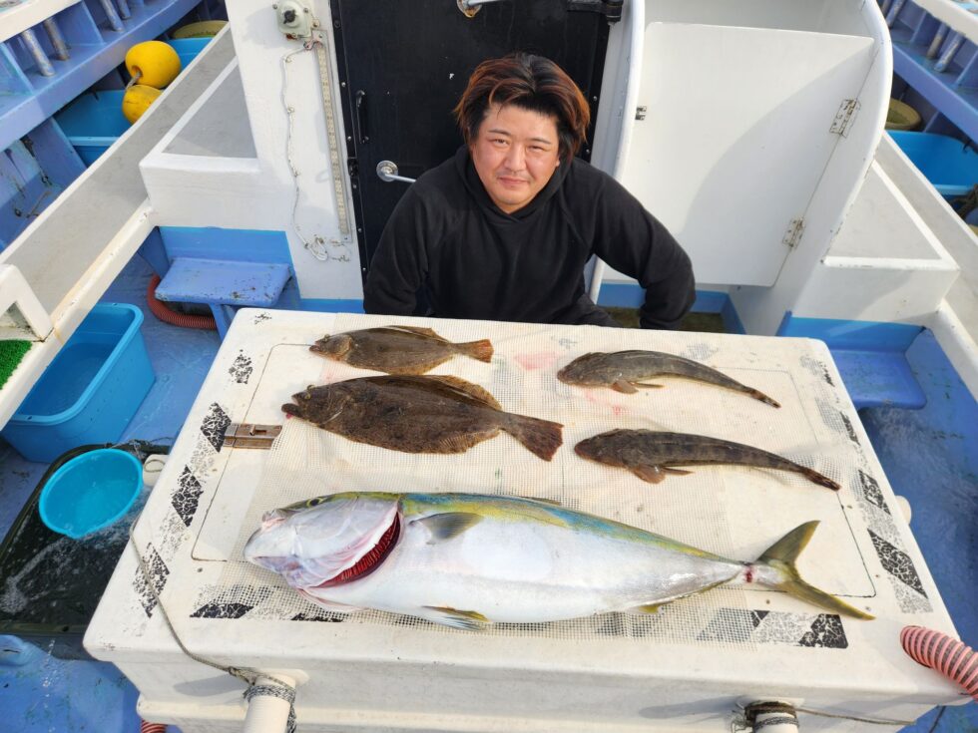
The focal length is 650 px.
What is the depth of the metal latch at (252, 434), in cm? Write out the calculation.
Edge pixels: (224, 434), (277, 437)
Physical size ≈ 9.3 cm
Size in pixels = √((277 − 224)² + (437 − 434)²) = 53 px
Depth = focal length × physical size ÷ size in pixels = 650 × 9.3 ÷ 53 = 114.1 cm
